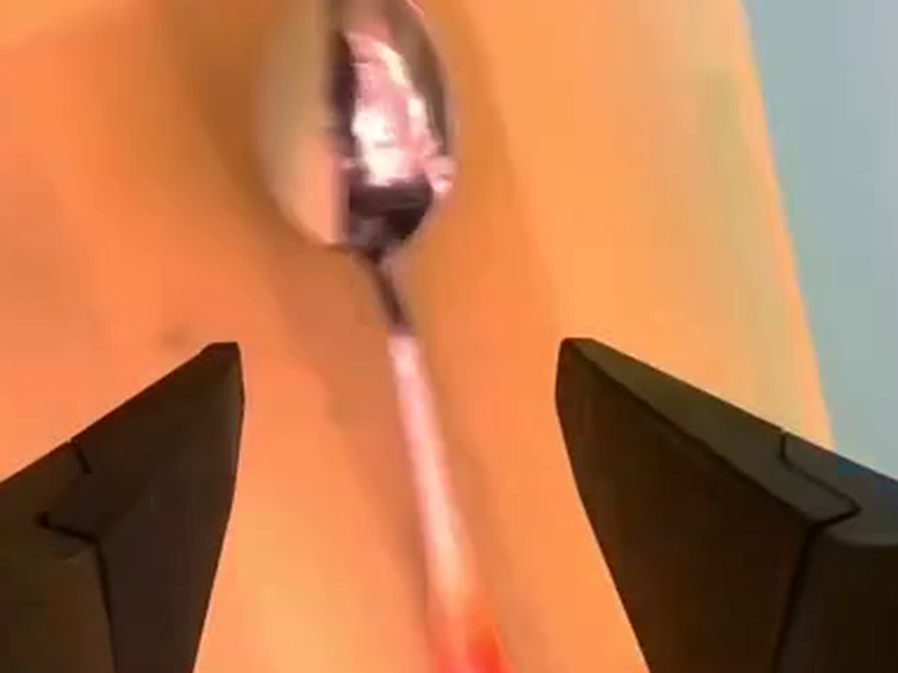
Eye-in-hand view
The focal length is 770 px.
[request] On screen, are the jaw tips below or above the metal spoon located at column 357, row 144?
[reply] below
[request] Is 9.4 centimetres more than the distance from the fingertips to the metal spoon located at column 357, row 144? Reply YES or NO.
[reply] YES
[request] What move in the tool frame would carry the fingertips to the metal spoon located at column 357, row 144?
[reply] left: 0.9 centimetres, up: 2.8 centimetres and forward: 2.9 centimetres
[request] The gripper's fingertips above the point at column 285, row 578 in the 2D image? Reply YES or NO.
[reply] YES
